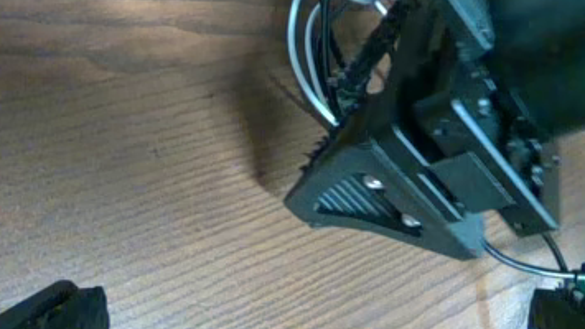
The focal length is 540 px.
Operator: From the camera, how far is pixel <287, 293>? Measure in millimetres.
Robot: 253
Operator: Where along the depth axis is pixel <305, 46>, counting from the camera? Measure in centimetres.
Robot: 29
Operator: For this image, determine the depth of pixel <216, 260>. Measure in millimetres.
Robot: 239
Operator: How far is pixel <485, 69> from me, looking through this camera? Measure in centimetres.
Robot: 17
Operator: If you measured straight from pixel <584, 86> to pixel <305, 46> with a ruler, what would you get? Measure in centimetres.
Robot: 16
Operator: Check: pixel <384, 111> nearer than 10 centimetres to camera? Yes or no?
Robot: No
